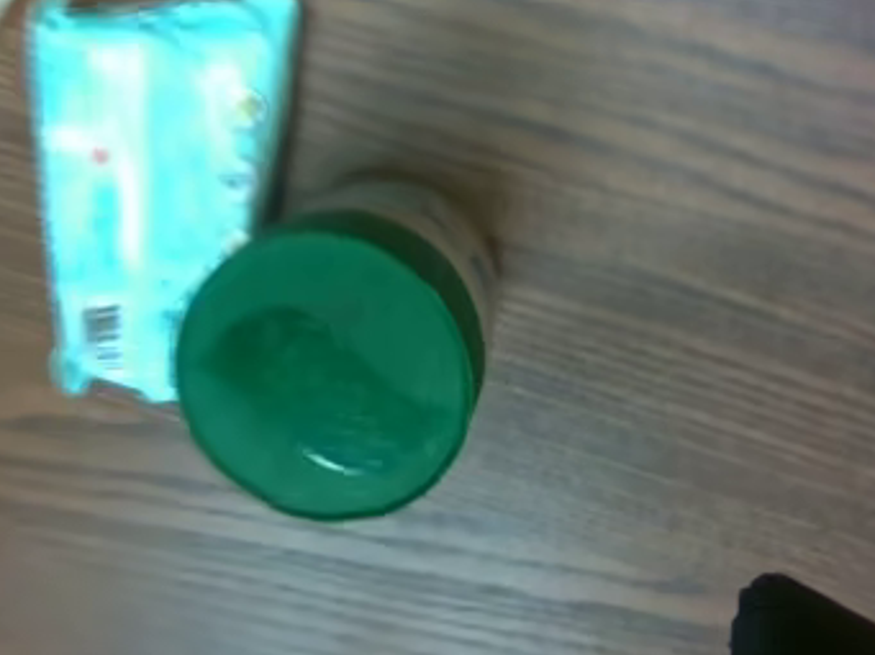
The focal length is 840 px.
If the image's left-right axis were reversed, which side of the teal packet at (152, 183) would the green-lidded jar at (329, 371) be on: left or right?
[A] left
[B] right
[A] left
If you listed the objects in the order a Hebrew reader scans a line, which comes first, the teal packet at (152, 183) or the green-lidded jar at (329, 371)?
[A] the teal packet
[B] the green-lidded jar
[B] the green-lidded jar
